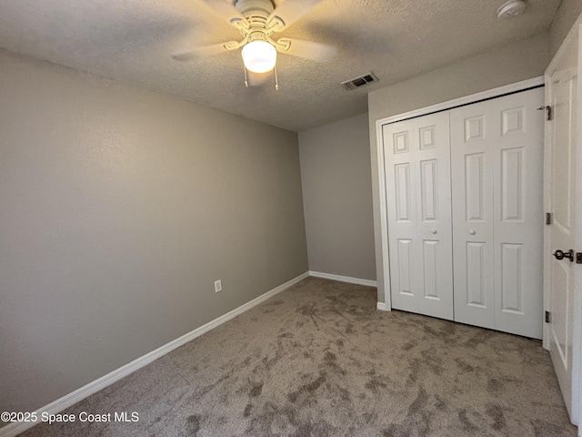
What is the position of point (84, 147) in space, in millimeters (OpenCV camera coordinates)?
(-1549, -534, 1889)

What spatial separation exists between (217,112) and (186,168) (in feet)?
2.55

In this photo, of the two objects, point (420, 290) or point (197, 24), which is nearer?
point (197, 24)

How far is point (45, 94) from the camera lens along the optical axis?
173cm

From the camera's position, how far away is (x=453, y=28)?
5.54 feet

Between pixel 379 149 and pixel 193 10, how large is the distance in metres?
1.97

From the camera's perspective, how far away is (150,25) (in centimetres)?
148

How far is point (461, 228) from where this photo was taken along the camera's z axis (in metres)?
2.29

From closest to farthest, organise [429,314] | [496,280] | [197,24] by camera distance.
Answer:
[197,24]
[496,280]
[429,314]

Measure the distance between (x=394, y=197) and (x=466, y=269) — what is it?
92cm

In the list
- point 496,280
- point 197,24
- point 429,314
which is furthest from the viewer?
point 429,314

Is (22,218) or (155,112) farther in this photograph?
(155,112)

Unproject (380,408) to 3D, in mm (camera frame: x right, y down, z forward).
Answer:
(551, 1166, 1552)

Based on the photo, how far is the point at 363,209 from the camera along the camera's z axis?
3551 millimetres

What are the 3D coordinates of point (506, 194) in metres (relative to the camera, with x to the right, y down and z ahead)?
(1.76, -0.20, 2.05)

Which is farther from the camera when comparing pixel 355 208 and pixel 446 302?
pixel 355 208

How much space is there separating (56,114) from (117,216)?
2.63 feet

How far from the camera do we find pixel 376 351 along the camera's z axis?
2094mm

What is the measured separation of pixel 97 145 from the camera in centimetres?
195

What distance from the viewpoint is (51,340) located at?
1.72m

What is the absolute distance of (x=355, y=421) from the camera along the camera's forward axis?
4.84 ft

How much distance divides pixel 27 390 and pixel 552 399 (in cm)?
327

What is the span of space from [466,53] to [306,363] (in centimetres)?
278
